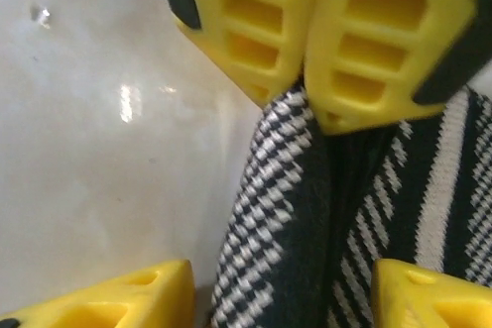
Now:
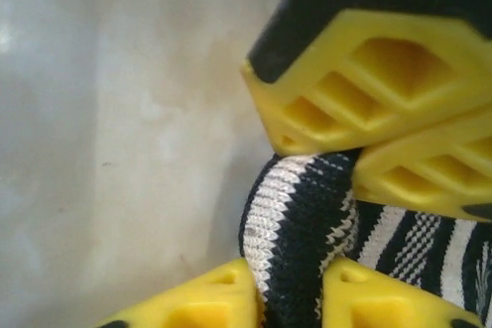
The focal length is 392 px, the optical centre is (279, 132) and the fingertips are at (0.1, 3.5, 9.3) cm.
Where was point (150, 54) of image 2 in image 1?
[177, 66]
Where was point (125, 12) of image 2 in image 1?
[152, 35]
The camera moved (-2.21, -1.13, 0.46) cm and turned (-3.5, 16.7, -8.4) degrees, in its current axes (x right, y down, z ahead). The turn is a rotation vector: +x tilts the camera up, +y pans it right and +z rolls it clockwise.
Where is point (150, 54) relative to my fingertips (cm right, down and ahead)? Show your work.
In image 1: (177, 66)
Lens distortion: small
Without the rotation = (177, 66) rotated by (3.5, -16.7, 8.4) degrees = (54, 5)
Disparity in x = 54 - 150 = -96 px
Pixels from centre = 54 - 279 = -225 px
Depth = (focal length * move right - pixels from centre * move ahead) / disparity = (392 * (-2.21) - (-225) * 0.46) / (-96) = (-866.32 - (-103.5)) / (-96) = -762.82 / (-96) = 7.9 cm
Right of the camera = (x - centre x) * depth / focal length = (150 - 279) * 7.9 / 392 = -2.6 cm
Down from the camera = (y - centre y) * depth / focal length = (54 - 132) * 7.9 / 392 = -1.6 cm
Offset = (right, down, depth) - fingertips = (-2.6, -1.6, 7.9) - (0.1, 3.5, 9.3) = (-2.7, -5.1, -1.4) cm
Would closing now pinch that exact spot? no
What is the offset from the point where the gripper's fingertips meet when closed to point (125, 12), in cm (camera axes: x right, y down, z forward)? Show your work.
In image 1: (152, 35)
Lens distortion: small
Without the rotation = (152, 35) rotated by (3.5, -16.7, 8.4) degrees = (26, -38)
Disparity in x = 26 - 125 = -99 px
Pixels from centre = 26 - 279 = -253 px
Depth = (focal length * move right - pixels from centre * move ahead) / disparity = (392 * (-2.21) - (-253) * 0.46) / (-99) = (-866.32 - (-116.38)) / (-99) = -749.94 / (-99) = 7.6 cm
Right of the camera = (x - centre x) * depth / focal length = (125 - 279) * 7.6 / 392 = -3.0 cm
Down from the camera = (y - centre y) * depth / focal length = (12 - 132) * 7.6 / 392 = -2.3 cm
Offset = (right, down, depth) - fingertips = (-3.0, -2.3, 7.6) - (0.1, 3.5, 9.3) = (-3.1, -5.8, -1.7) cm
Would closing now pinch that exact spot? no
